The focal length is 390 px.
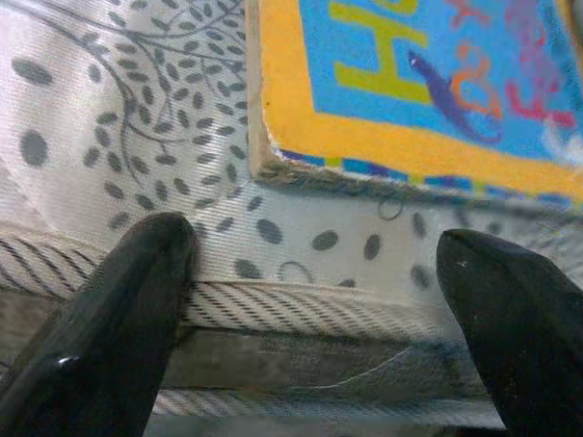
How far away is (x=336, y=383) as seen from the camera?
0.366 ft

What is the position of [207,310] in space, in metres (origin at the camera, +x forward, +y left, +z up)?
(0.099, 0.021, -0.023)

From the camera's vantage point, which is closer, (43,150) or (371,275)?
(43,150)

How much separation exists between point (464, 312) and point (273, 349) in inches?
1.90

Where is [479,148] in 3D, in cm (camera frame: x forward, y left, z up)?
(13.7, -6.6, 2.4)

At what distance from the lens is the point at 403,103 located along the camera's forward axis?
12.7cm

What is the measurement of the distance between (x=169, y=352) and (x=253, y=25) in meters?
0.09

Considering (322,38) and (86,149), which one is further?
(322,38)

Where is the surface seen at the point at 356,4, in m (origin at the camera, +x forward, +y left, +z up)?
(0.132, -0.022, 0.073)

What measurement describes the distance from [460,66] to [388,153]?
5.8 cm

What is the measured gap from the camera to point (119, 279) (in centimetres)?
6.7

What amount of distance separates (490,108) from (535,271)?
9.8 cm

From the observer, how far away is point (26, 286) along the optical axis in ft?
0.27

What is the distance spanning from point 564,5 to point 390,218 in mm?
175

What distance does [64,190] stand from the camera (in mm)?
90

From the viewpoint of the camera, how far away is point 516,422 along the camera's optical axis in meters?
0.07

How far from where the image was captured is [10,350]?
83mm

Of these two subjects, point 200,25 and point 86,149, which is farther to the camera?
point 200,25

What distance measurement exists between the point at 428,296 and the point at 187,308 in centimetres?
7.0

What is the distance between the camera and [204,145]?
10.7cm

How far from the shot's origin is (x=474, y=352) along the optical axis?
3.36 inches
